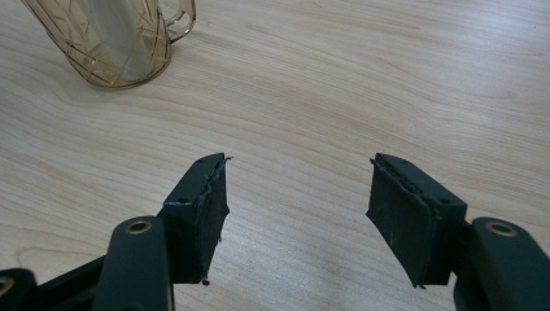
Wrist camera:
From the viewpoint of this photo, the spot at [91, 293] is 6.2 centimeters away.
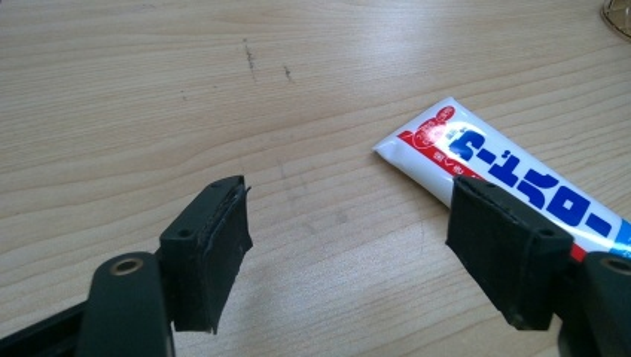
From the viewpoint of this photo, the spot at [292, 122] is 18.4 centimeters away.
